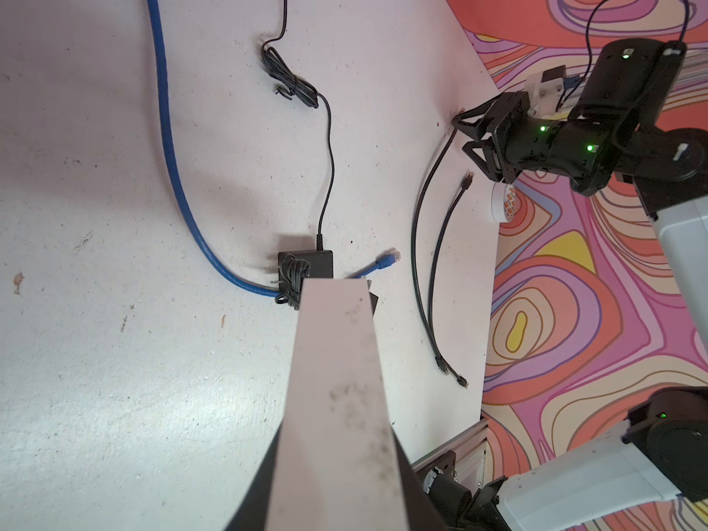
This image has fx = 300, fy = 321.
The spot at pixel <183, 505> — depth? Use inches.
8.9 inches
For the spot at pixel <415, 431> and the spot at pixel <332, 358>, how much farther from the camera is the first? Use inches.
16.3 inches
The spot at pixel <181, 443> to the spot at pixel <59, 420>, how far? Use inches.
3.2 inches
What's the distance from my viewpoint to the spot at pixel <59, 420>? Use inches.
6.6 inches
Tell me how far into the scene the spot at pixel <466, 474> sits, measured from the camera. Use inches.
26.3 inches
The spot at pixel <181, 443>: less than 4 inches from camera? Return a boolean.
false
Work out how far the spot at pixel <399, 272> is from the camera's viewpoint. Use inches.
16.9 inches
If you measured straight from the spot at pixel <399, 272> to the spot at pixel <332, 358> with a ruler, what would you get? Use inches.
14.0 inches
